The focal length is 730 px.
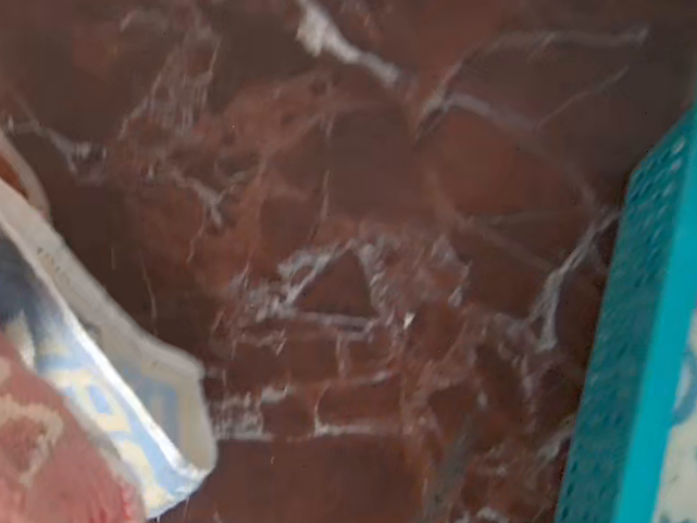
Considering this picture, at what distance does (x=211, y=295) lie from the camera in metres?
0.423

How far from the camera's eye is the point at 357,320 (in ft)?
1.461

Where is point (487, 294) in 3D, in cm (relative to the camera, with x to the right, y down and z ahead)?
(6.7, 1.5, 47.0)

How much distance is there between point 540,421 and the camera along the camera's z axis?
466mm

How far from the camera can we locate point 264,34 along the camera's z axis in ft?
1.501

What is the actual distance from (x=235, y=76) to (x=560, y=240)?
197mm

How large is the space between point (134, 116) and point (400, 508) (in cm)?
24.5

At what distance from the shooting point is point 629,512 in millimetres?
355

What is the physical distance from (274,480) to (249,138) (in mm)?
179

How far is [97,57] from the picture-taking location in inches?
16.69

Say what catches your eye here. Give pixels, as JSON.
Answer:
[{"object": "teal basket", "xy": [611, 447]}]

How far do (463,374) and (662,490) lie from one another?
0.095 meters

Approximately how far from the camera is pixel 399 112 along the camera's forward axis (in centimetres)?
47.3

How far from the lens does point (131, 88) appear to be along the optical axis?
1.402 feet

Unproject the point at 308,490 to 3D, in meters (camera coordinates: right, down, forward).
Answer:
(-0.025, 0.113, 0.422)

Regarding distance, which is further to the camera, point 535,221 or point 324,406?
point 535,221
